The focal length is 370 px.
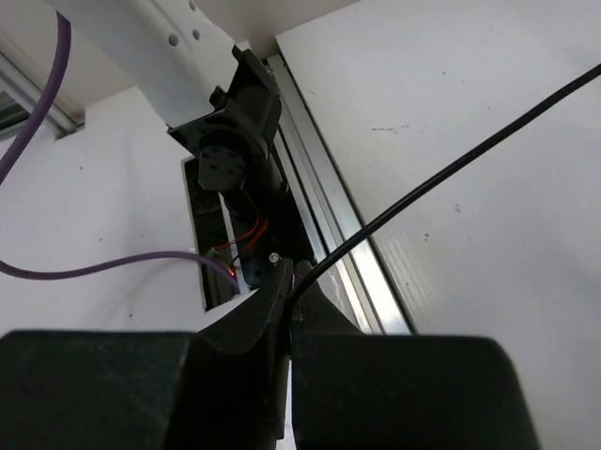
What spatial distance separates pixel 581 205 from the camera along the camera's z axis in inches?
12.35

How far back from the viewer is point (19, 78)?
46.9 cm

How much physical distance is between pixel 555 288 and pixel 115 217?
0.45 metres

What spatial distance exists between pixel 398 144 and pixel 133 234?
0.31 m

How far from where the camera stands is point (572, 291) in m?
0.28

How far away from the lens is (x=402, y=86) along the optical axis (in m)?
0.44

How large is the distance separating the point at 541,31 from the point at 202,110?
0.42 metres

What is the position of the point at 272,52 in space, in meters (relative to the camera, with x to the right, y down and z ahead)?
(-0.056, -0.263, 0.569)

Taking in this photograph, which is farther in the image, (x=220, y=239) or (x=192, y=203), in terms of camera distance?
(x=192, y=203)

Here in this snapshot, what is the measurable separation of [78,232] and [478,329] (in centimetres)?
43.7

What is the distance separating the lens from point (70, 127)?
540 mm

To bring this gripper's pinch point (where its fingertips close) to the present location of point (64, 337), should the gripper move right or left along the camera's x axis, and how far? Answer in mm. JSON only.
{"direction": "left", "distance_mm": 17}

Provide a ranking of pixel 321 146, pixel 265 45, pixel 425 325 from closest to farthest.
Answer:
pixel 425 325
pixel 321 146
pixel 265 45

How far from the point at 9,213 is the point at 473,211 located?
22.11 inches

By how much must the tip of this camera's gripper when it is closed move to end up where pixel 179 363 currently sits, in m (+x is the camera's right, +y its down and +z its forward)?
(-0.005, -0.007, -0.117)

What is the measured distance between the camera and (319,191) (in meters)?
0.39

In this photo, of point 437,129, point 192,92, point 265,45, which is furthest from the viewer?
point 265,45

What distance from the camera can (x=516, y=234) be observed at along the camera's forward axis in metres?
0.31

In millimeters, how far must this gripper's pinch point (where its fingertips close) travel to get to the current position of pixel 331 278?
183

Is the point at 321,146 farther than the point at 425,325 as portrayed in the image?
Yes

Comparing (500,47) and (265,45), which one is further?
(265,45)

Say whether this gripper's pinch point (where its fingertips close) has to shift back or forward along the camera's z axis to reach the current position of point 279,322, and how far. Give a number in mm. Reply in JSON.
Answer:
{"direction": "back", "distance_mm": 64}

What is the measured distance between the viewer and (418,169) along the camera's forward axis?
372mm

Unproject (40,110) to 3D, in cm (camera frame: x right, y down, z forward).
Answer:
(-17.0, -7.2, 23.2)

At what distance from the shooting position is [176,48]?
0.22 metres

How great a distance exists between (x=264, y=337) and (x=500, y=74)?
0.45 meters

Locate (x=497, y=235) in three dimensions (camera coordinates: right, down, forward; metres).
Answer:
(0.163, 0.012, 0.317)
